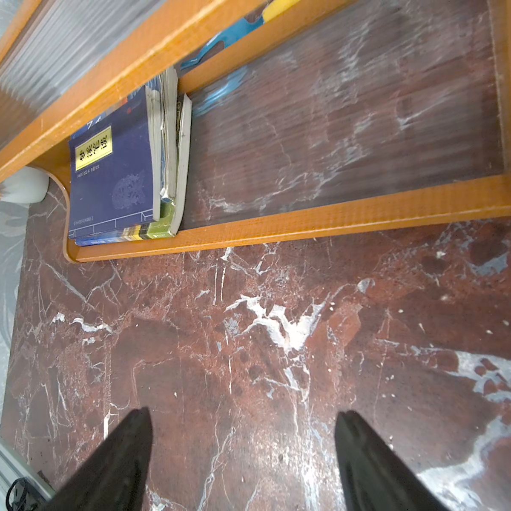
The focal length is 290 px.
Euclidean distance to the dark blue book near column 115, row 169 from fingertips (cm):
32.3
L/R offset from the fingertips to the yellow label (cm; positive means right):
-19.2
Cam-frame TCP up/down to face the yellow label:
up
